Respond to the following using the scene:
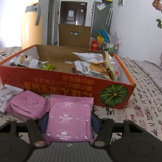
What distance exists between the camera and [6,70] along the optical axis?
19.1cm

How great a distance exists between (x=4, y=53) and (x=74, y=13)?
452.3 cm

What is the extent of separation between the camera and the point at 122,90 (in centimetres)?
18.9

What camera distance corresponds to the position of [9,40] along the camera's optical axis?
2408 millimetres

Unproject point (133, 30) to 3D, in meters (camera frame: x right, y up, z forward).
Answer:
(0.805, 0.760, 1.236)

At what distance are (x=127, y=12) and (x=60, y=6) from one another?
3622 millimetres

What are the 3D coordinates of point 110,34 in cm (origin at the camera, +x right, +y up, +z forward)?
(85.4, 131.7, 255.1)

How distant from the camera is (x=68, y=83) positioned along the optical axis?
0.193 meters

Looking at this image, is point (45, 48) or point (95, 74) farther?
point (45, 48)

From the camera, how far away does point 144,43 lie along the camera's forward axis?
3.228 ft

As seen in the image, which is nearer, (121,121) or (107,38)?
(121,121)

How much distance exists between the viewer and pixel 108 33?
106.52 inches

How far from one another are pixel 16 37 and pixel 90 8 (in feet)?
11.049

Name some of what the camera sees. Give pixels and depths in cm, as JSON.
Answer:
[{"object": "pink snack packet", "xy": [68, 122], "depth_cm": 11.1}, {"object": "red box", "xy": [56, 85], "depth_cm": 19.8}]

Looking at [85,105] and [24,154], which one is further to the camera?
[85,105]

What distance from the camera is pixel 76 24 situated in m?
4.182

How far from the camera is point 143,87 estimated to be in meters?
0.332

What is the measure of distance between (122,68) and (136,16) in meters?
1.441
